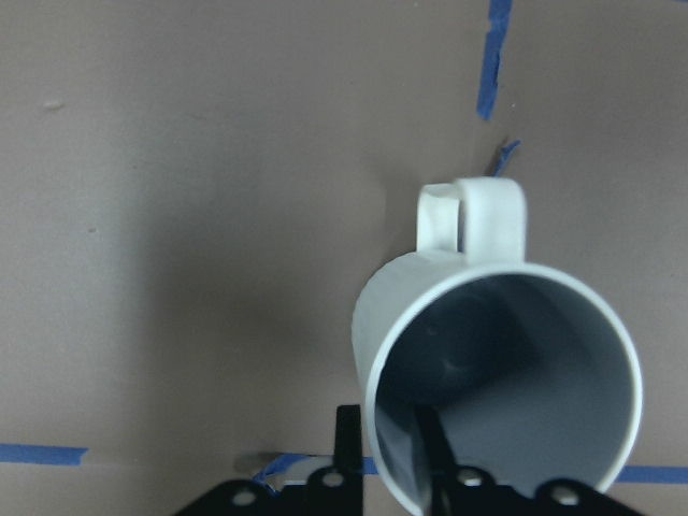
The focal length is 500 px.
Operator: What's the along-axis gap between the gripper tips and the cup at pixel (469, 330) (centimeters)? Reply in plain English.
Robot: In the pointing direction, the distance still to close between the jaws and the cup at pixel (469, 330) is 6.5 cm.
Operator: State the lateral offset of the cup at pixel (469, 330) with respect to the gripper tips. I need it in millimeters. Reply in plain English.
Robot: The lateral move that lines the hand up with the cup at pixel (469, 330) is 42 mm right.
